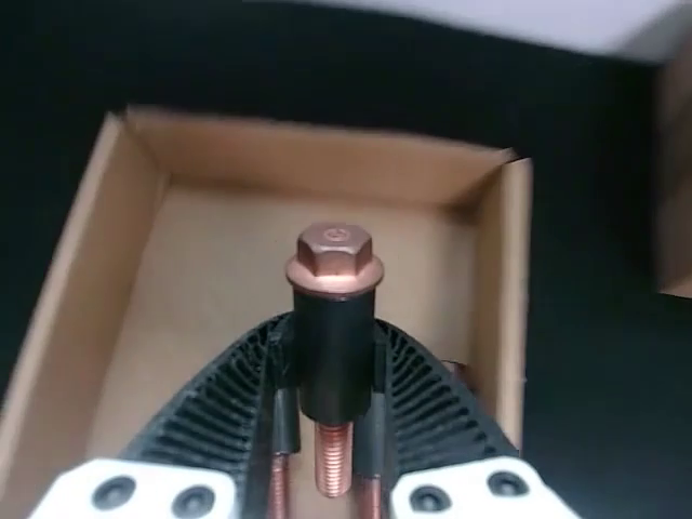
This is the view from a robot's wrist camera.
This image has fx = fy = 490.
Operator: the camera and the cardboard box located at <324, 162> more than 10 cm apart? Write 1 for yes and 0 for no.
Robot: 1
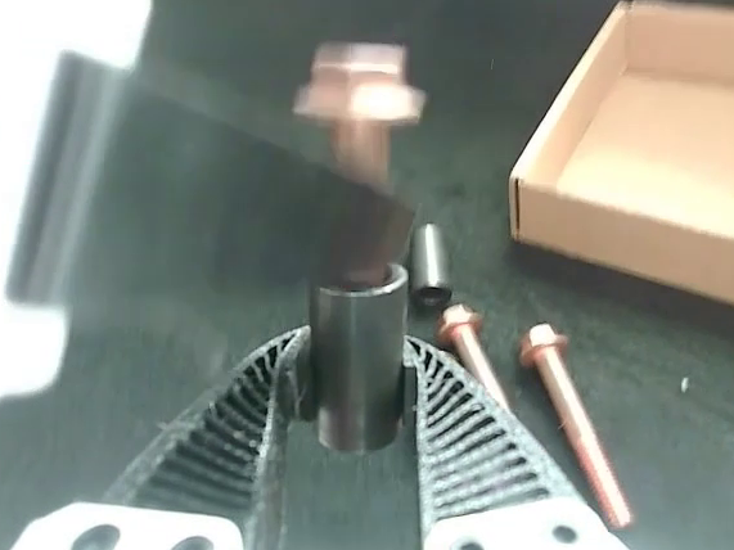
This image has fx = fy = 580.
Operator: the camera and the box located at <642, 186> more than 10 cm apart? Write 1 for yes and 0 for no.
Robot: 1
